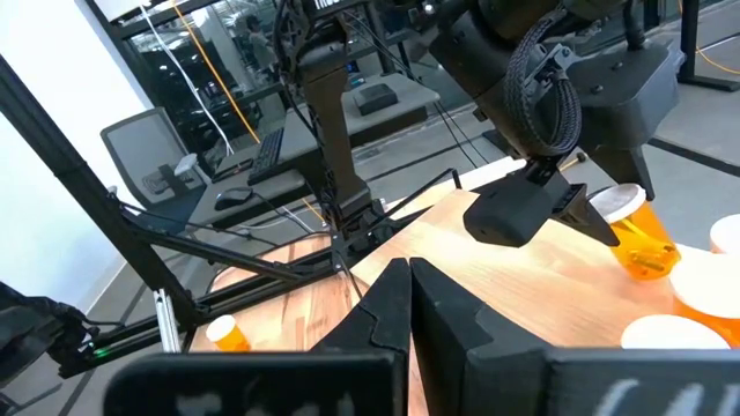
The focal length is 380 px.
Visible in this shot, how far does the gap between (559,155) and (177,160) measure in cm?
271.3

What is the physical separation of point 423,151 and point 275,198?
2344 millimetres

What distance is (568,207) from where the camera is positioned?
10.41 inches

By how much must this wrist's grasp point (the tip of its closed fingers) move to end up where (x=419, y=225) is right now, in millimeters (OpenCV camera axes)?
(43, 4, 374)

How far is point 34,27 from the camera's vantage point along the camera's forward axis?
2.494 m

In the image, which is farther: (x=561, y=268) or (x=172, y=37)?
(x=172, y=37)

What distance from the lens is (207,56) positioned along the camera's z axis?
3255 mm

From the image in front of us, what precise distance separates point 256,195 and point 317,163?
0.189m

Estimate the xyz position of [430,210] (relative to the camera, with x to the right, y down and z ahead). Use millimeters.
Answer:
(72, 4, 503)

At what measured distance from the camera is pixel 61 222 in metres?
2.521

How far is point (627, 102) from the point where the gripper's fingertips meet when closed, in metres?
0.209

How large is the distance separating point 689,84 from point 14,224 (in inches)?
179.67

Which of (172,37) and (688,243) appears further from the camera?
(172,37)

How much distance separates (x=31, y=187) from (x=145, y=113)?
84.8 cm

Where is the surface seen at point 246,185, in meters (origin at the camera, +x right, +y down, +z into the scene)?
(-0.389, -0.067, 1.115)

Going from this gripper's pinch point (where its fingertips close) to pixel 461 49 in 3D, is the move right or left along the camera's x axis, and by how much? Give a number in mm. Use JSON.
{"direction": "right", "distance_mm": 47}

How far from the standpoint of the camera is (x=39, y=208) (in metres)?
2.389

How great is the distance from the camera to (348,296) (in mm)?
644

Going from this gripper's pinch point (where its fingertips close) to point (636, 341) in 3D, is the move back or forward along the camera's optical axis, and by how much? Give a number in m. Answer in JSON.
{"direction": "forward", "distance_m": 0.092}

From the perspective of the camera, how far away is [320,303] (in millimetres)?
655

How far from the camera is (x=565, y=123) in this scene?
253 millimetres

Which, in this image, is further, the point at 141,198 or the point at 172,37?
the point at 172,37

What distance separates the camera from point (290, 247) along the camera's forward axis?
2.786 ft

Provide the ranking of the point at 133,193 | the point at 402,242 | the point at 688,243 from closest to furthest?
the point at 402,242 < the point at 688,243 < the point at 133,193

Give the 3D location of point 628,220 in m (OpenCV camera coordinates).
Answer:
(0.188, 0.009, 0.278)

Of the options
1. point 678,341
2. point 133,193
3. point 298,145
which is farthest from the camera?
point 133,193

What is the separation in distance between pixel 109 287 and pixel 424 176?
2643mm
